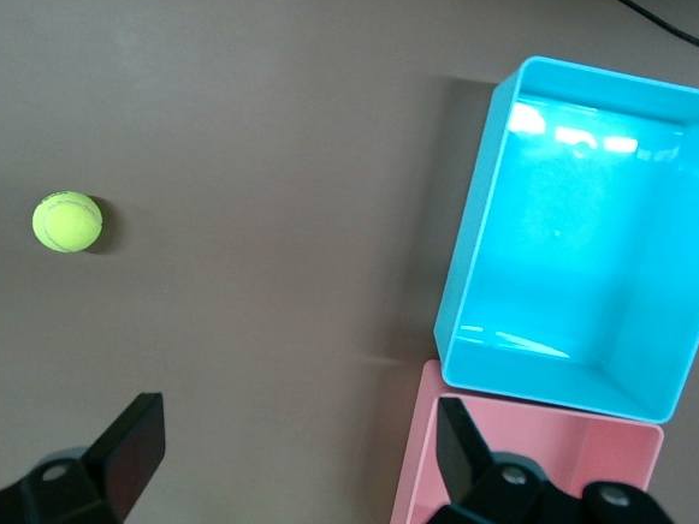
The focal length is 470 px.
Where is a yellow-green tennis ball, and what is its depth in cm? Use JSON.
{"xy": [69, 218], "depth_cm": 49.8}
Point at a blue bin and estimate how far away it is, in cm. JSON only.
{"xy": [579, 296], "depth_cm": 55.8}
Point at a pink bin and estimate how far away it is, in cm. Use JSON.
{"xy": [581, 448], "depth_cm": 58.9}
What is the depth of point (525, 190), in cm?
53.6
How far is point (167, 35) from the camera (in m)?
0.505
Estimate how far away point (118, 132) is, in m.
0.525
